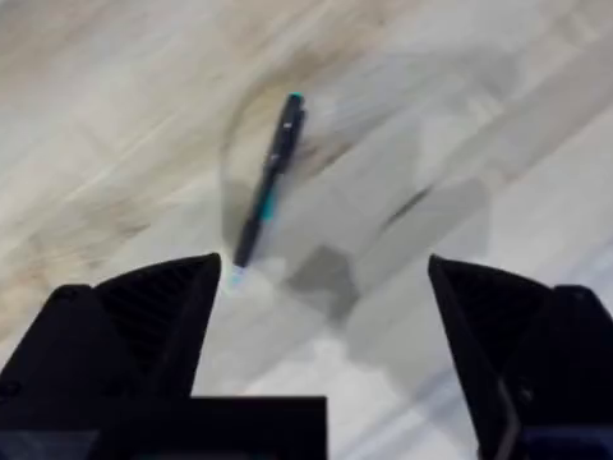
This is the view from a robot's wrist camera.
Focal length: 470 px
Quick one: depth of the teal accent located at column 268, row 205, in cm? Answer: Roughly 33.2 cm from the viewpoint.
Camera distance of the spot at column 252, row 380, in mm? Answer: About 350 mm.
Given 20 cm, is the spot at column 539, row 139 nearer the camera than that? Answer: nope
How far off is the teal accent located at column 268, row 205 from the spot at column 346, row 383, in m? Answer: I get 0.145 m.
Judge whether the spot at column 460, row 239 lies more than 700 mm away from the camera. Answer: nope
